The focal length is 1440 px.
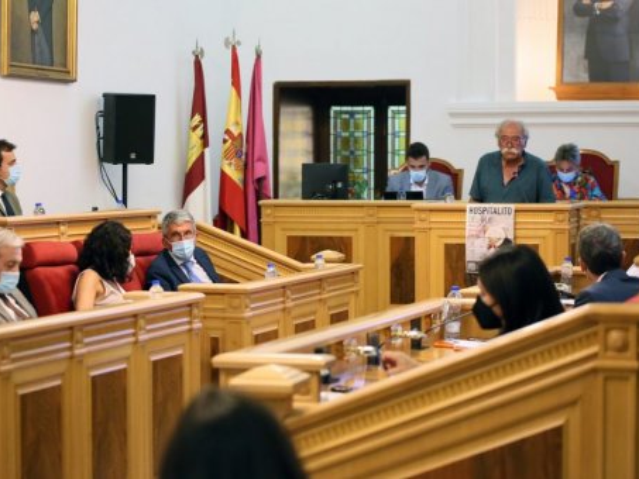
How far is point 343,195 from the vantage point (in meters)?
11.8

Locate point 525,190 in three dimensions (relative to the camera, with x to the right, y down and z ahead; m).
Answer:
(1.31, -0.31, 9.20)

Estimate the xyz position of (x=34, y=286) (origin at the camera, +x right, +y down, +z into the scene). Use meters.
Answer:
(-1.35, 0.22, 6.78)

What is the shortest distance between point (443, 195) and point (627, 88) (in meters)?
3.40

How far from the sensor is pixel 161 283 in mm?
7705

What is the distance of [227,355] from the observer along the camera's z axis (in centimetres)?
364

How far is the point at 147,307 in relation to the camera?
19.3ft

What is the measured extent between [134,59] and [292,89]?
8.57 ft

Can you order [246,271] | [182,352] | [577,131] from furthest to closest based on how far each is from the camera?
[577,131] → [246,271] → [182,352]

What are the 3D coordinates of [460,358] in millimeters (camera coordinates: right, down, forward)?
(330, 279, 3388)

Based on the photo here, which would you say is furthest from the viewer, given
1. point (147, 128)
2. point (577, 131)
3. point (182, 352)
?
point (577, 131)

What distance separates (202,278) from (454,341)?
2.27 metres

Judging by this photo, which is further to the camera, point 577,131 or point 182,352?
point 577,131

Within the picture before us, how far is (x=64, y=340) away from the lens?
207 inches

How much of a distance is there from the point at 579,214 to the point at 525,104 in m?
4.60

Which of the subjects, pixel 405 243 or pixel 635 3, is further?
pixel 635 3

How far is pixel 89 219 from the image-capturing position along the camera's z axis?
26.6 feet

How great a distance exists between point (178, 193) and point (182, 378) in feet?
24.2

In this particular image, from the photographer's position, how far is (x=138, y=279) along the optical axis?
25.8 feet

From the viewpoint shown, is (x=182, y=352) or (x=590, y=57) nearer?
(x=182, y=352)

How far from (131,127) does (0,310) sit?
20.2 feet

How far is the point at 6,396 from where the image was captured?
15.9ft

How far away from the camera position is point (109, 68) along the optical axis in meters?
12.1
